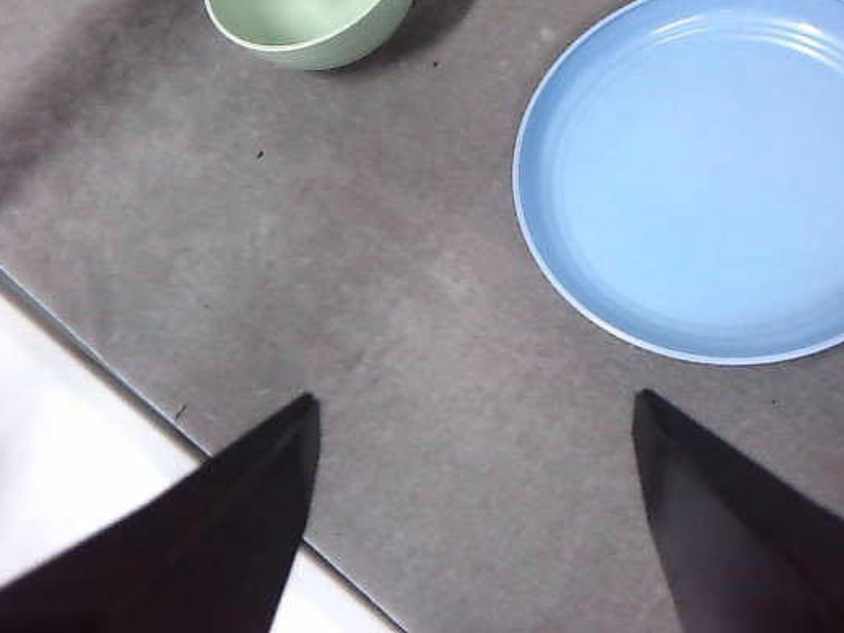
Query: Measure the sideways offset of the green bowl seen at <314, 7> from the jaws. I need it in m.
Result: Left by 0.104 m
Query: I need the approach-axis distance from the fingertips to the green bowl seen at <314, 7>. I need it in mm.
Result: ~401 mm
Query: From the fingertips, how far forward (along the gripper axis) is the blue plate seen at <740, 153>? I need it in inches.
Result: ~10.0 in
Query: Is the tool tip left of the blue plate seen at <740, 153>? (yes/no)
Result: Yes
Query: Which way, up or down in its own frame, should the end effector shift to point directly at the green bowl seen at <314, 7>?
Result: Up
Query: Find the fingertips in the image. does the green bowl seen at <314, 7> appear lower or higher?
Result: Higher
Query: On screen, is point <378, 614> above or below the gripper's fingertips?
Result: Below
